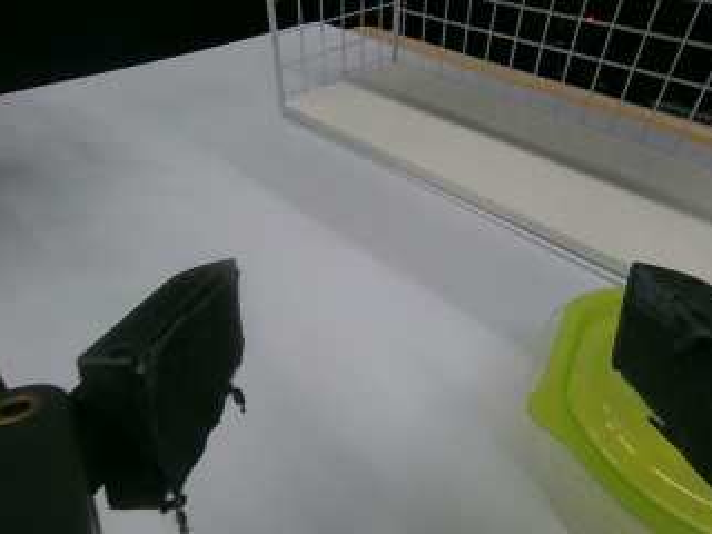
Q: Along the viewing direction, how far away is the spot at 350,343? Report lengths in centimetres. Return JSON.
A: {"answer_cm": 24.6}
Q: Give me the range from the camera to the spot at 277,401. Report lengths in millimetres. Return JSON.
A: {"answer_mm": 220}
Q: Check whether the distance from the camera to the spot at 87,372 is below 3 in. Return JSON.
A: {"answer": true}
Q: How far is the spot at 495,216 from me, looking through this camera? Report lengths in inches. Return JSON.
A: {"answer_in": 12.6}
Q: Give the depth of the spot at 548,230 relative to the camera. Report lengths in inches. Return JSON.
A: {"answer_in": 11.7}
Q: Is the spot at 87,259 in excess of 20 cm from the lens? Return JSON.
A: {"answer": true}
